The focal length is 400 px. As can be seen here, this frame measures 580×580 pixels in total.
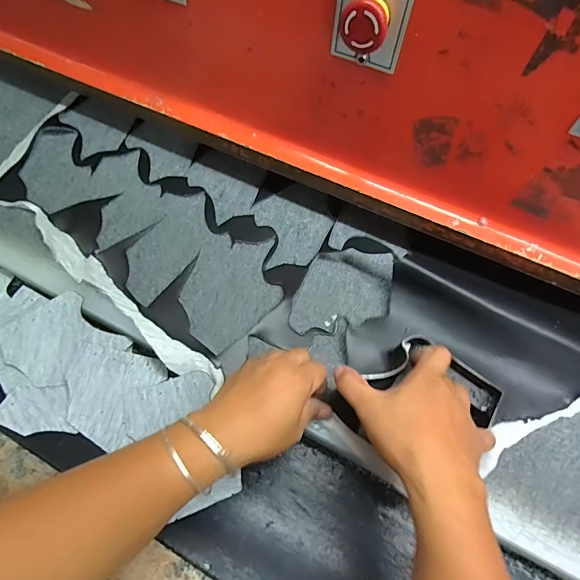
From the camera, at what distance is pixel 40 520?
10.27 inches

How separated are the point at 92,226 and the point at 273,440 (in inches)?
13.43

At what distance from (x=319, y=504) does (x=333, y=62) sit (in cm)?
41.8

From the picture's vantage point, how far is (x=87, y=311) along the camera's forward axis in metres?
0.447

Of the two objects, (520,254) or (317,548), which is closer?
(317,548)

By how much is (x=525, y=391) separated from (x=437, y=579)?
23.7cm

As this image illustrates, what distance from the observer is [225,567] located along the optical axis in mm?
352

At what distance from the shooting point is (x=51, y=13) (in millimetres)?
489

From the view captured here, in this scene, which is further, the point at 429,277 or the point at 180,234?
the point at 180,234

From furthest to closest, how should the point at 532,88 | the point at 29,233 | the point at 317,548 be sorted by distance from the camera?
the point at 29,233 > the point at 317,548 > the point at 532,88

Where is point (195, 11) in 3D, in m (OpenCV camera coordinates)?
(-0.091, -0.268, 0.389)

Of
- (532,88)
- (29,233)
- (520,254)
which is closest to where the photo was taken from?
(532,88)

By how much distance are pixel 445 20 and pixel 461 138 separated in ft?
0.331

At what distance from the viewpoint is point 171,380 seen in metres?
0.426

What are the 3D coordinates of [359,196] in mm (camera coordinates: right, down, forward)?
(79, -107, 461)

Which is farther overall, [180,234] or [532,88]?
[180,234]

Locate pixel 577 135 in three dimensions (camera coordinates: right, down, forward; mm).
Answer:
(231, -125, 326)

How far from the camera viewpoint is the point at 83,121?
0.568m

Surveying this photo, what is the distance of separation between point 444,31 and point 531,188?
0.542ft

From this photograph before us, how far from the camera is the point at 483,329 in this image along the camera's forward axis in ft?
1.416

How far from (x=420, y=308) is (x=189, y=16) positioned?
378 mm

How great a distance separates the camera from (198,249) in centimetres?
48.7

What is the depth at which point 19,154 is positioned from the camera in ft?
1.764
